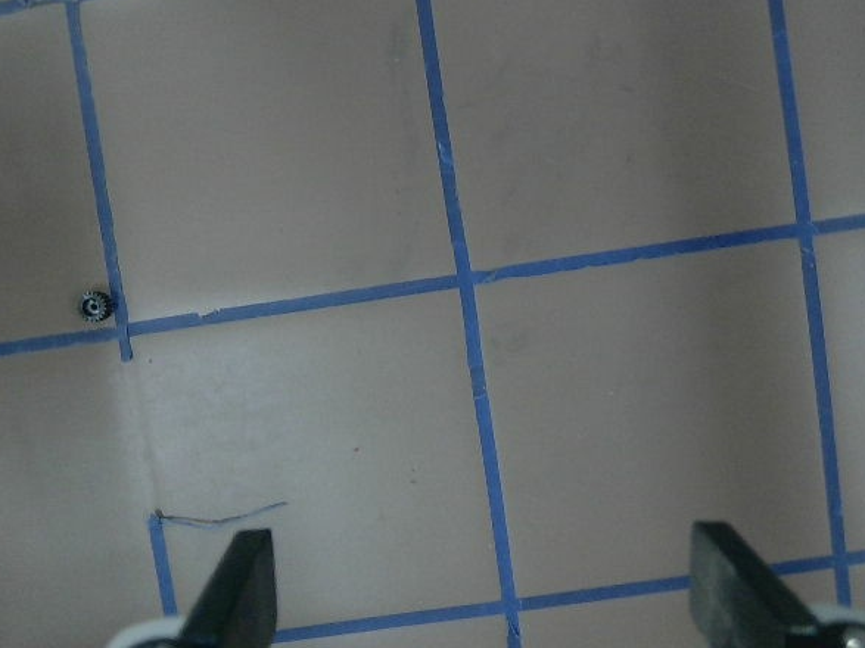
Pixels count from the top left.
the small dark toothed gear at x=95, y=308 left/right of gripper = left
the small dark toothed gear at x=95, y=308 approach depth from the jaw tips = 32.8 centimeters
